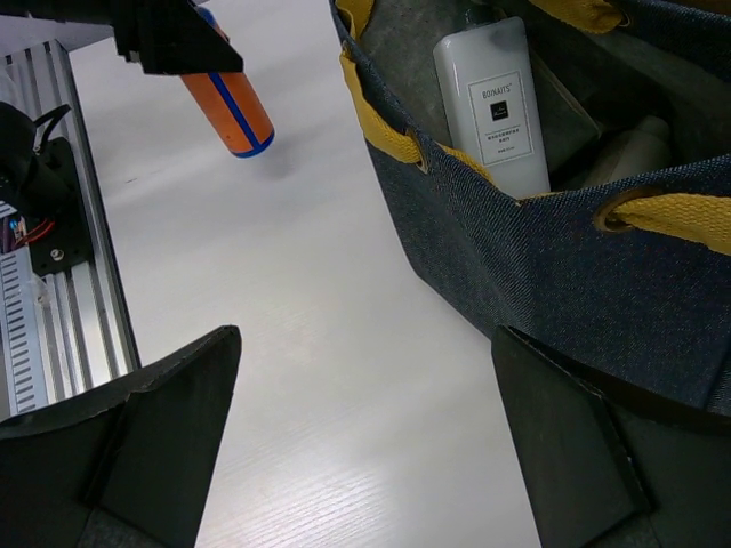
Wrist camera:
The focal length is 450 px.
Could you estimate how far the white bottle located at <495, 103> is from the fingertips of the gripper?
Approximately 316 millimetres.
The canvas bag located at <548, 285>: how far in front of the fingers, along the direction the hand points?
Approximately 62 millimetres.
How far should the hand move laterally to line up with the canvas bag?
93 millimetres to the right.
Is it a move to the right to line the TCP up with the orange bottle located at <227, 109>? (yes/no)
No.
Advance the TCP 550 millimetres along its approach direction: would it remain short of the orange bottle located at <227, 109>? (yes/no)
No.
